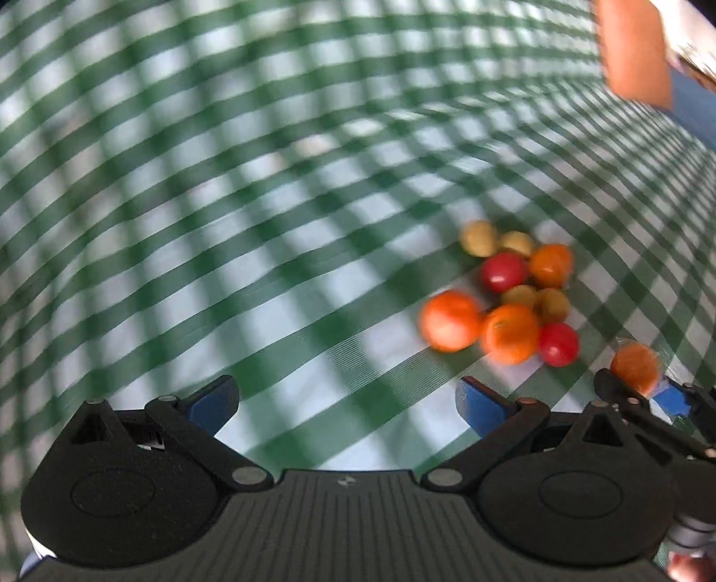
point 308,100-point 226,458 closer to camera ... Point 226,458.
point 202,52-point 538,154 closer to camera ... Point 202,52.
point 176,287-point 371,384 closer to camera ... Point 371,384.
